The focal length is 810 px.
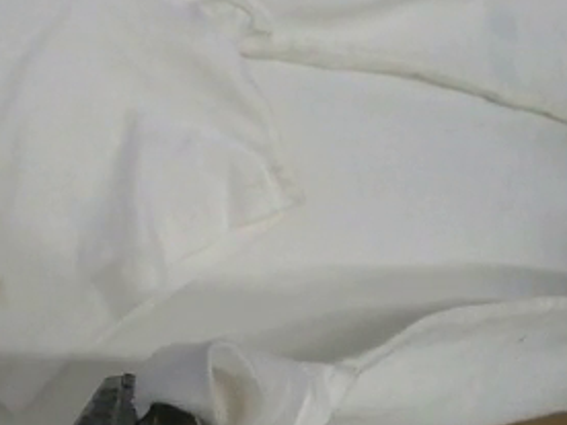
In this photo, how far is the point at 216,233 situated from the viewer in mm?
371

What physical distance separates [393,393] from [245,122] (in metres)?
0.15

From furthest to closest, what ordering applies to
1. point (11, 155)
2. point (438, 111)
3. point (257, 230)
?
point (438, 111)
point (257, 230)
point (11, 155)

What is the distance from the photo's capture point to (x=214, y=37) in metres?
0.37

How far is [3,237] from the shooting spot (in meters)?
0.31

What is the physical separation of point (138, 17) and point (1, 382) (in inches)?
6.63

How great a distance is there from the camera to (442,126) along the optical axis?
0.48 meters

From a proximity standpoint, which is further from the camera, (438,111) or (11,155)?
(438,111)

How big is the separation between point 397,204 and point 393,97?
0.06m

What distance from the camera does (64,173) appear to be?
0.33 meters

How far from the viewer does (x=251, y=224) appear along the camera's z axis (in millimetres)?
383

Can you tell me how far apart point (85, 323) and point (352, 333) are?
0.514 ft

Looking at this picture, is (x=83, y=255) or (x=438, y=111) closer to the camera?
(x=83, y=255)

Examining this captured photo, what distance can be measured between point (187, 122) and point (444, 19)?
7.41 inches

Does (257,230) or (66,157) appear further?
(257,230)

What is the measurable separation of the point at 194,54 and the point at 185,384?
0.26m

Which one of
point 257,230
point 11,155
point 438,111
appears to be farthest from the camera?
point 438,111

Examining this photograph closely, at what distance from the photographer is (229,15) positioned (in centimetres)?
37.6

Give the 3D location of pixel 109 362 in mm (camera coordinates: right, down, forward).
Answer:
(-75, 64, 335)

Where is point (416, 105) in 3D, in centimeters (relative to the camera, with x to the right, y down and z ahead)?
(7.1, -5.8, 46.8)

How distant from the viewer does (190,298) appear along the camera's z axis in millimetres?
363

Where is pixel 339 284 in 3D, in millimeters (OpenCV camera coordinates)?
(28, 38, 424)

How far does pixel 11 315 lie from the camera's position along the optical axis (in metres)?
0.30
